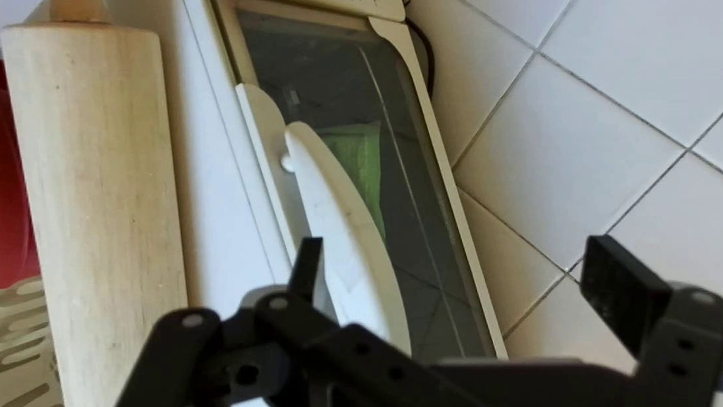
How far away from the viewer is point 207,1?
8.04 inches

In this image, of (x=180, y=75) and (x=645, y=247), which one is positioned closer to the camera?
(x=180, y=75)

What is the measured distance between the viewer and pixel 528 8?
1.051 feet

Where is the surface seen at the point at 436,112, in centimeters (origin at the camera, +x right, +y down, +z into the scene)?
(5.8, -7.0, 37.1)

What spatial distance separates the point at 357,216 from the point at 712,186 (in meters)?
0.232

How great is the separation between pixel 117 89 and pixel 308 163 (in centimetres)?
7.8

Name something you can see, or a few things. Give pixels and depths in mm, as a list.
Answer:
- rolling pin [98, 204]: 190 mm
- white curved handle [342, 229]: 188 mm

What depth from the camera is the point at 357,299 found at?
0.624ft

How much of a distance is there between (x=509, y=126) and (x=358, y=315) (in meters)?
0.210

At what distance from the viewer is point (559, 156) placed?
0.329m

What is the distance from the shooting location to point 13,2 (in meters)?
0.409

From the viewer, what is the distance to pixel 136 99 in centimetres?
19.2

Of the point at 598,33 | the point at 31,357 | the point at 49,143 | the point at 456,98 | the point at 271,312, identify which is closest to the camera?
the point at 271,312

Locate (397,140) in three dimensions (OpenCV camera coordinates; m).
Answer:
(0.023, -0.041, 0.312)

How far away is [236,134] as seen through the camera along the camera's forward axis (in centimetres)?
20.6

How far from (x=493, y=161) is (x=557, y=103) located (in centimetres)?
5.9

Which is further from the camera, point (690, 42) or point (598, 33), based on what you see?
point (598, 33)

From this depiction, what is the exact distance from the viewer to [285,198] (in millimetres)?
203
